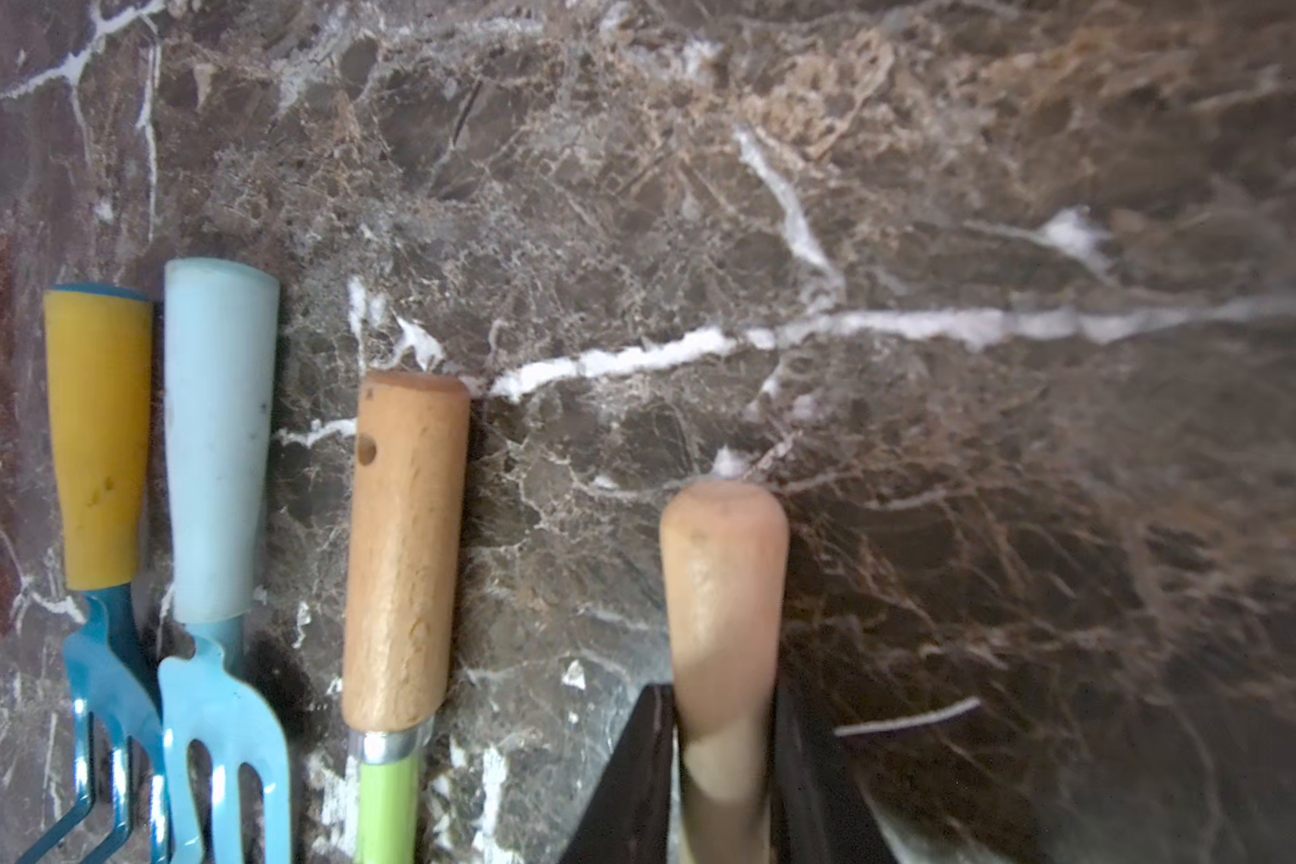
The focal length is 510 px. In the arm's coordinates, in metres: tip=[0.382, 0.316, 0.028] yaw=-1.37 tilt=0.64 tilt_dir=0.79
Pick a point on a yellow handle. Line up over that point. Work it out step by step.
Yellow handle: pixel (104, 353)
Where the gripper would land: (734, 717)
Error right in the image ≈ -0.230 m
Error up in the image ≈ 0.077 m
Image right, in the arm's axes = (cos(yaw), sin(yaw)) = (cos(-1.37), sin(-1.37)) = (0.199, -0.980)
Image up, in the arm's axes = (-sin(yaw), cos(yaw)) = (0.980, 0.199)
Move = error right × image right + error up × image up = -0.230 × (0.199, -0.980) + 0.077 × (0.980, 0.199) = (0.030, 0.241) m
Target = tip + move = (0.382, 0.316) + (0.030, 0.241) = (0.412, 0.557) m
Distance to move = √(0.030² + 0.241²) = 0.243 m
Lined up before the move (within 0.02 m)? 0.243 ≥ 0.02, so no
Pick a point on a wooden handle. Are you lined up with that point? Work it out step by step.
Wooden handle: pixel (412, 406)
Where the gripper would land: (734, 717)
Error right in the image ≈ -0.070 m
Error up in the image ≈ 0.055 m
Image right, in the arm's axes = (cos(yaw), sin(yaw)) = (cos(-1.37), sin(-1.37)) = (0.199, -0.980)
Image up, in the arm's axes = (-sin(yaw), cos(yaw)) = (0.980, 0.199)
Move = error right × image right + error up × image up = -0.070 × (0.199, -0.980) + 0.055 × (0.980, 0.199) = (0.040, 0.080) m
Target = tip + move = (0.382, 0.316) + (0.040, 0.080) = (0.422, 0.396) m
Distance to move = √(0.040² + 0.080²) = 0.089 m
Lined up (within 0.02 m)? 0.089 ≥ 0.02, so no
